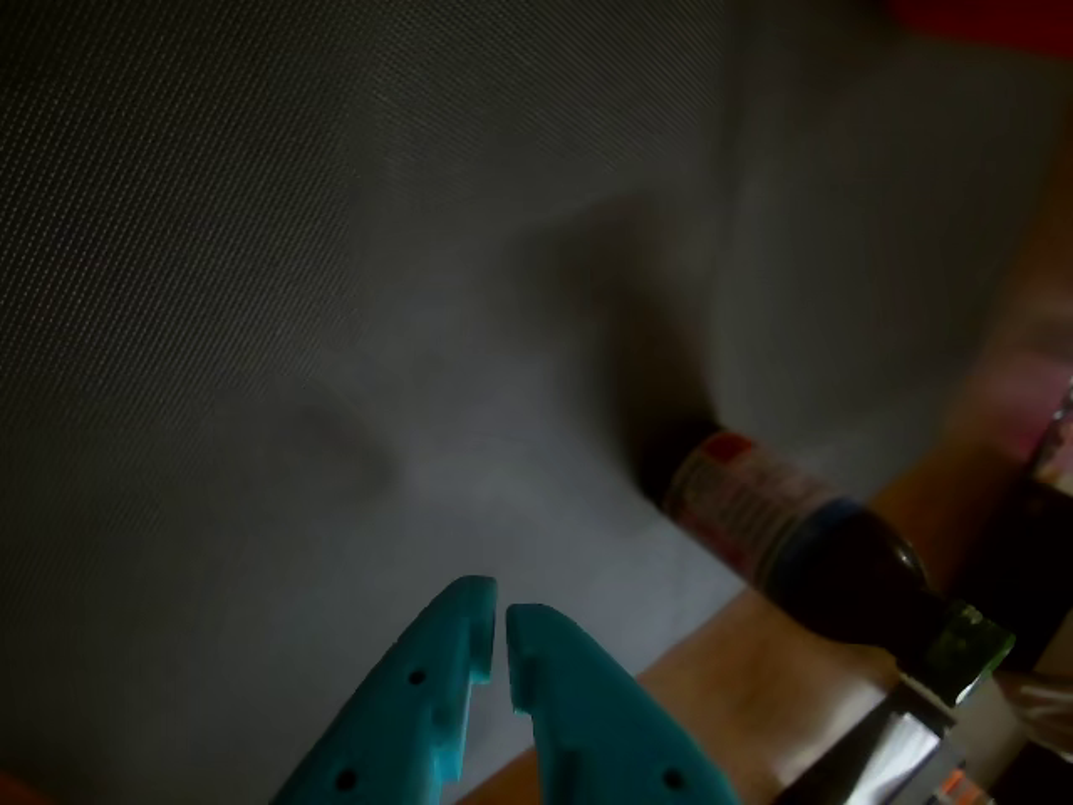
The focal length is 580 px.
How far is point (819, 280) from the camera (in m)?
0.202
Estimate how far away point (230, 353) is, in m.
0.122
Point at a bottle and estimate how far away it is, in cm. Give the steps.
Pixel: (874, 587)
Opposite edges: (783, 610), (864, 509)
Span in the image = √((864 - 783)² + (610 - 509)²) = 129 px
True span ≈ 4.0 cm
Distance from the camera = focal length · true span / span in the image = 580 · 4.0 / 129 = 18.0 cm
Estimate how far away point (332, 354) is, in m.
0.132
